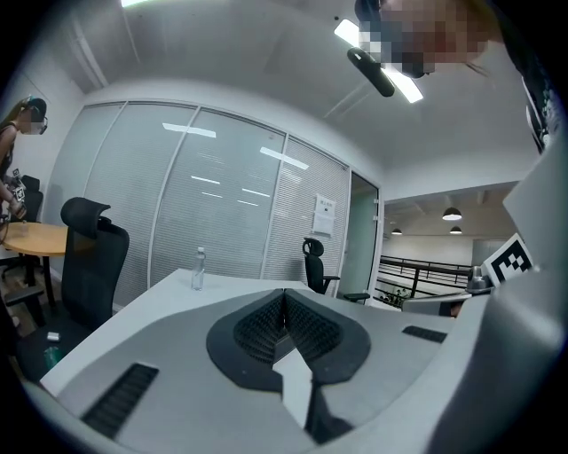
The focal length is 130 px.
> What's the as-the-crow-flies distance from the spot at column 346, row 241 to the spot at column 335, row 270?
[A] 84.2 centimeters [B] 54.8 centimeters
[A]
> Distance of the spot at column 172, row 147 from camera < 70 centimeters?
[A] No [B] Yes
[A]
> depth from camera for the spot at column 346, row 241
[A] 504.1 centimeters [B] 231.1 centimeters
[B]
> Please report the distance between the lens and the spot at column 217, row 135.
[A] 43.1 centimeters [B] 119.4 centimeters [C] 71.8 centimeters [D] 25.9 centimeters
[B]
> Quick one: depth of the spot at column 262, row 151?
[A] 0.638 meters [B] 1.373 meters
[B]
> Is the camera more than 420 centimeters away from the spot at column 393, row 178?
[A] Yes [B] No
[B]
